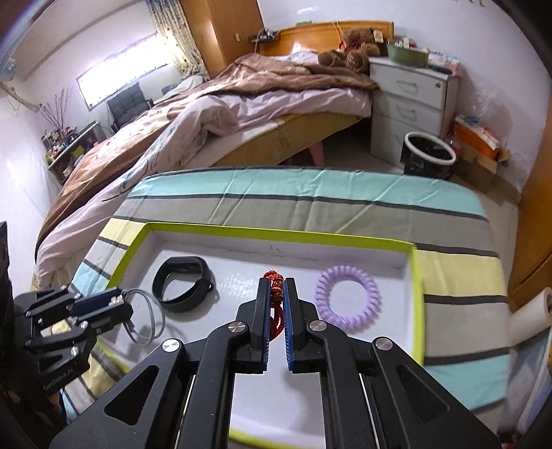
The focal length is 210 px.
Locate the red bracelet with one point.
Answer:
[276,294]

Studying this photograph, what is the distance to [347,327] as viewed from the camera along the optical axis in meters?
0.138

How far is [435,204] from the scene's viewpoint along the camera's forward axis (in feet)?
0.618

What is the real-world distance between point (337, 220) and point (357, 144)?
1.206 m

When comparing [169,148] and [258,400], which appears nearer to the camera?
[258,400]

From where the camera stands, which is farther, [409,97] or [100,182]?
[409,97]

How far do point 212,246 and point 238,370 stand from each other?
15.9cm

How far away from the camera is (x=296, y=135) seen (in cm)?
78.6

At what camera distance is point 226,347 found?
0.066 meters

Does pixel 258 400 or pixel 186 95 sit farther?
pixel 186 95

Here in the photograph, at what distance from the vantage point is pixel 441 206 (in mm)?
185

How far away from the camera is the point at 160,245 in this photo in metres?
0.237

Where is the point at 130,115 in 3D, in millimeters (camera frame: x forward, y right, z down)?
(1738, -1643, -1321)

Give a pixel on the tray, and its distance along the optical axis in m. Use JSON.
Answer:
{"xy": [276, 235], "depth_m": 0.177}

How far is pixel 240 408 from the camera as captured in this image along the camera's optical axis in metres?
0.114

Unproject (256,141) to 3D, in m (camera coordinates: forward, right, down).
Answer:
(0.704, -0.062, -0.318)

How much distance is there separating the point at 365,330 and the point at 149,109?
2650 mm

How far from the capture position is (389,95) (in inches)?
29.43

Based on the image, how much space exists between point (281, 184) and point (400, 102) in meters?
0.925

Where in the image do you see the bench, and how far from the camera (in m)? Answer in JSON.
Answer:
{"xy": [311, 204], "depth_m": 0.228}
